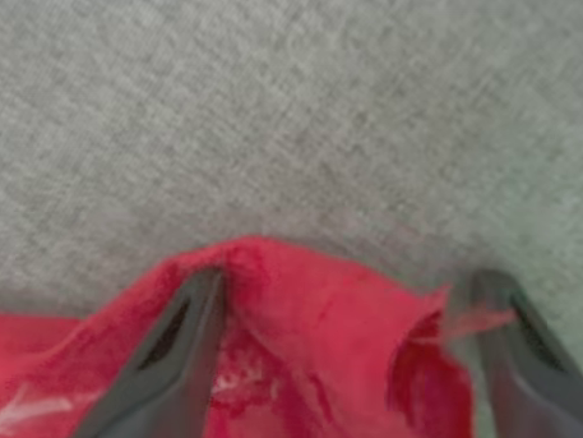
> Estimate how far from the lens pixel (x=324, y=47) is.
9.1 centimetres, roughly.
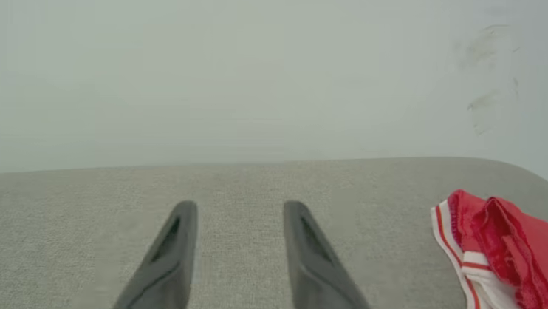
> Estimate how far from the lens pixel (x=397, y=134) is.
67.6 centimetres, roughly.
